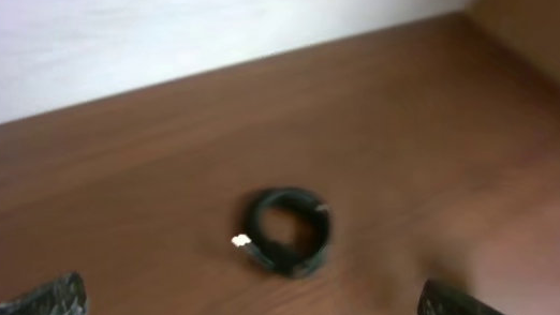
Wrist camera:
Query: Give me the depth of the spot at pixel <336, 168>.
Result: Approximately 56 cm.
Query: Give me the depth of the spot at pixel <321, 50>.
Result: Approximately 74 cm.
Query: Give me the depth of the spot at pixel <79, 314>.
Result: Approximately 9 cm.
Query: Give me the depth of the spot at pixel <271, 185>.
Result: Approximately 52 cm.
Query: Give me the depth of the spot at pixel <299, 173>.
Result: Approximately 54 cm.
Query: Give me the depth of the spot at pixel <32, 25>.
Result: Approximately 42 cm.
